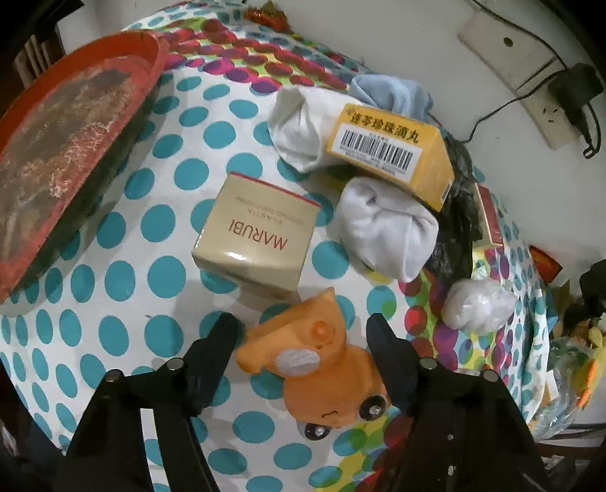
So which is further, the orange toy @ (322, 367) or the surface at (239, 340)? surface at (239, 340)
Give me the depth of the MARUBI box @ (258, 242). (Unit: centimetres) 9.0
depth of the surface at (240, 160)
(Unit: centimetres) 14.2
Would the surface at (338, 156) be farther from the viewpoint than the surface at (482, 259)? No.
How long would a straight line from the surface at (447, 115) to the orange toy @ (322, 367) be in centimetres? 30.0
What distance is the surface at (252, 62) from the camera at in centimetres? 16.9
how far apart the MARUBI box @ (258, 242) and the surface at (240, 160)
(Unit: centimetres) 8.3
